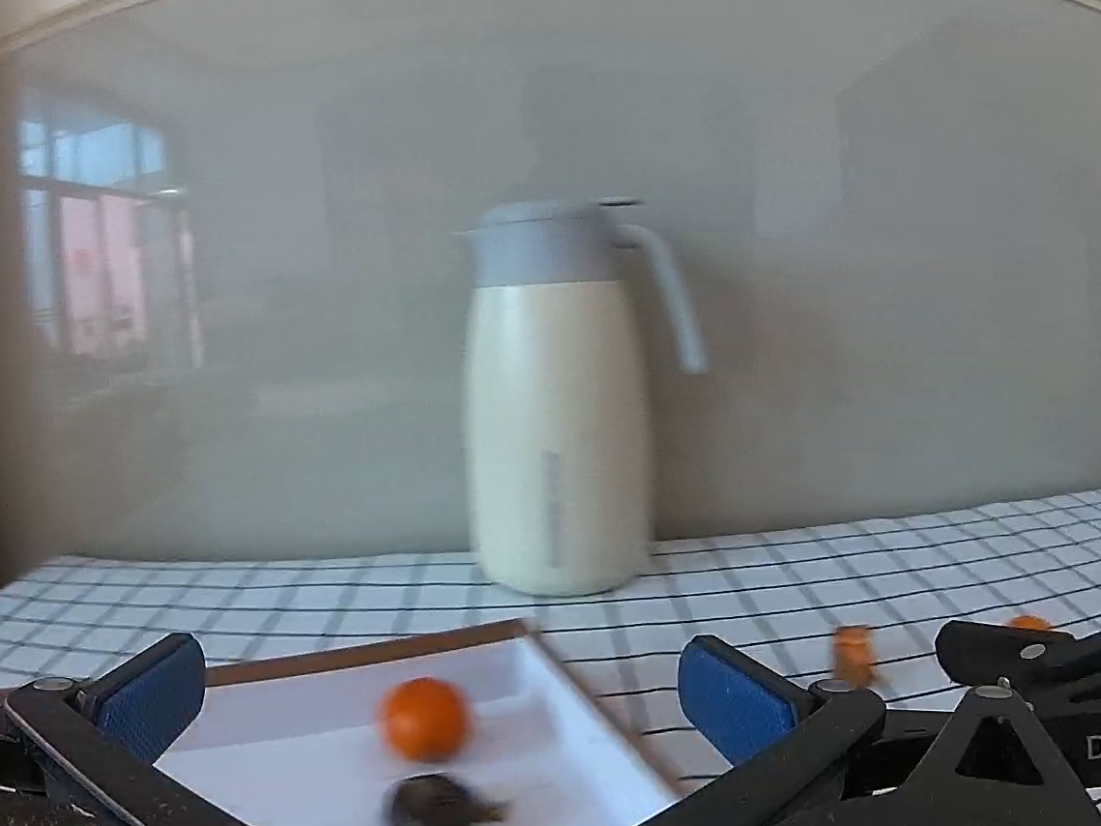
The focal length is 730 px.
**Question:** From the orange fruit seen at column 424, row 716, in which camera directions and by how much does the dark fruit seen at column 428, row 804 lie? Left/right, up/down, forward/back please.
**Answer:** right: 0.003m, then down: 0.019m, then back: 0.051m

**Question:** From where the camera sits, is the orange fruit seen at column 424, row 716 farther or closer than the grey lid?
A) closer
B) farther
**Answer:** A) closer

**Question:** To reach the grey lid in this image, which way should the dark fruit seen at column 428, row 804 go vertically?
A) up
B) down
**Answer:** A) up

